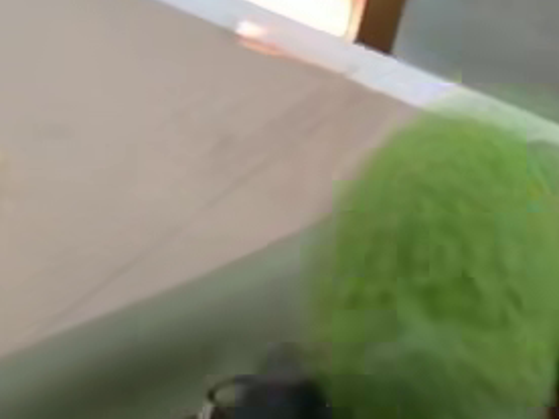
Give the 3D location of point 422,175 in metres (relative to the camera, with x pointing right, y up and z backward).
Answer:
(0.015, 0.004, -0.083)

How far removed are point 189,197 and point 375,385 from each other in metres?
0.369

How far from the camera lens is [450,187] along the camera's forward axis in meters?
0.081

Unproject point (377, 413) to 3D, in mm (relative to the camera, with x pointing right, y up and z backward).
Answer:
(9, -20, -76)

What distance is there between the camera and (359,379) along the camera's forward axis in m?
0.077

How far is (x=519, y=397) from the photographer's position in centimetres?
7.4

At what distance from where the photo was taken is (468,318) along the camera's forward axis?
0.073 metres

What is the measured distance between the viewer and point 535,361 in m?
0.076

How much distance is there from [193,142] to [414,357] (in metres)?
0.430

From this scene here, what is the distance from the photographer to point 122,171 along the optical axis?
448 mm

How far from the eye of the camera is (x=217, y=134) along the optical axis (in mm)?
511

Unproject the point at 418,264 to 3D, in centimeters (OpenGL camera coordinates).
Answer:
(1.3, -0.5, -7.7)

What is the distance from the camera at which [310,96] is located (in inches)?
23.82

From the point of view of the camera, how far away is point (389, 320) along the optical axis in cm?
7.6
